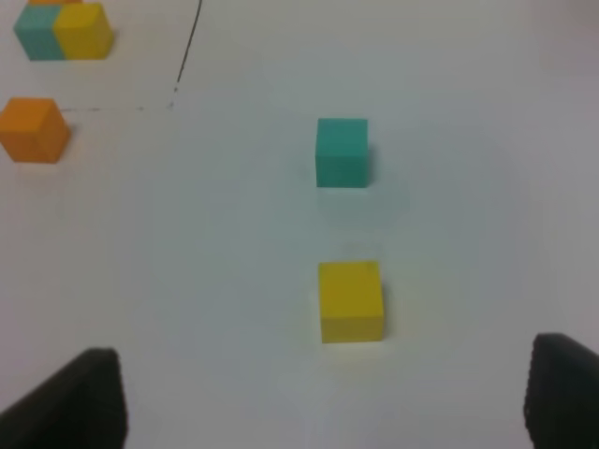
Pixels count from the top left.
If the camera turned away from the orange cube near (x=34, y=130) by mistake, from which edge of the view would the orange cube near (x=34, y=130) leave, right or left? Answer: left
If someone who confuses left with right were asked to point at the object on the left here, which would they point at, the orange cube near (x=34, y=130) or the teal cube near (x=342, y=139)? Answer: the teal cube
